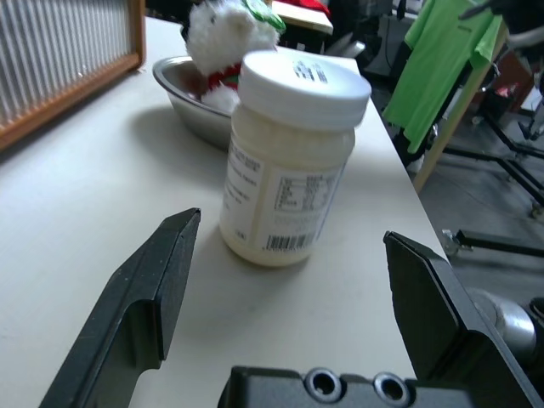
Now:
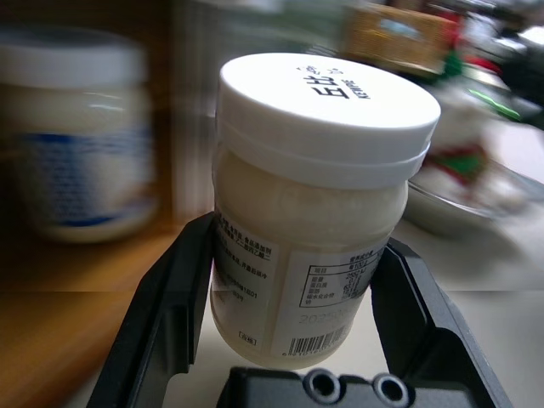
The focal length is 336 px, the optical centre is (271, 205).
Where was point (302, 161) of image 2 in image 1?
moved
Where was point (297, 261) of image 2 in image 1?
moved
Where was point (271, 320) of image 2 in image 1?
moved
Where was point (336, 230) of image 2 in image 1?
moved
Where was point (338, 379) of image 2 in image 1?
on the gripper
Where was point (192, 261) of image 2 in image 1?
on the gripper
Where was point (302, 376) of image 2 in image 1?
on the gripper
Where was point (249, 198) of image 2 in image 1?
moved
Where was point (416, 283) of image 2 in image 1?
on the gripper
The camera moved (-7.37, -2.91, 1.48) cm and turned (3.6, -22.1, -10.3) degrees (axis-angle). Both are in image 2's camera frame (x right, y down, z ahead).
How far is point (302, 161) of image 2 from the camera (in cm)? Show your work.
In image 1: it moved, so can't triangulate
Depth ≈ 6.5 cm
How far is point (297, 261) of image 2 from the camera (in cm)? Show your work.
In image 1: it moved, so can't triangulate
Depth ≈ 7.8 cm
